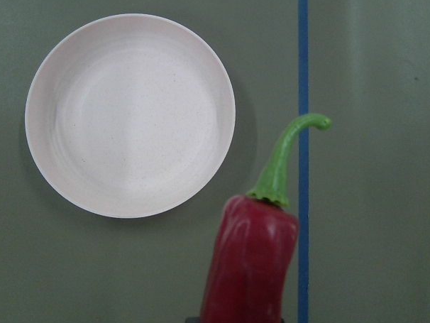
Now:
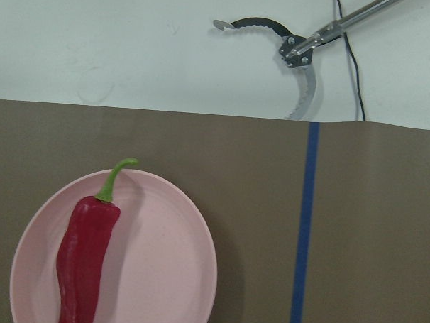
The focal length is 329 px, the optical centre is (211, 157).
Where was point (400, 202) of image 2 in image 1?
[380, 37]
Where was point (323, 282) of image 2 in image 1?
[320, 107]
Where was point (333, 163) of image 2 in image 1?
[323, 8]
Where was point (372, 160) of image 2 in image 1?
[356, 4]
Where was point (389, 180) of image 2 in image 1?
[370, 20]
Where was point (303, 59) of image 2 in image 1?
out of view
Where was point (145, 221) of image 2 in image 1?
[153, 69]
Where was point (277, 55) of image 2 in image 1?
out of view
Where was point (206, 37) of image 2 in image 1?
out of view
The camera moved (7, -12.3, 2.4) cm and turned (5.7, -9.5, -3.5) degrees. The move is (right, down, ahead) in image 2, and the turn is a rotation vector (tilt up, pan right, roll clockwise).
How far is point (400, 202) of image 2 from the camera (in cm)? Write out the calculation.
Same point in image 1: (380, 37)
Lens distortion: small
Corrected for the turn = (380, 37) rotated by (-5.7, 9.5, 3.5) degrees = (456, 75)
Disparity in y = 75 - 202 = -127 px
Pixels from centre = 75 - 157 = -82 px
Depth = (focal length · move down - pixels from centre · move ahead) / disparity = (329 · (-12.3) - (-82) · 2.4) / (-127) = (-4046.7 - (-196.8)) / (-127) = -3849.9 / (-127) = 30.3 cm
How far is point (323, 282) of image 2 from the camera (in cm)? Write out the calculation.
Same point in image 1: (320, 107)
Lens distortion: small
Corrected for the turn = (320, 107) rotated by (-5.7, 9.5, 3.5) degrees = (385, 147)
Disparity in y = 147 - 282 = -135 px
Pixels from centre = 147 - 157 = -10 px
Depth = (focal length · move down - pixels from centre · move ahead) / disparity = (329 · (-12.3) - (-10) · 2.4) / (-135) = (-4046.7 - (-24)) / (-135) = -4022.7 / (-135) = 29.8 cm
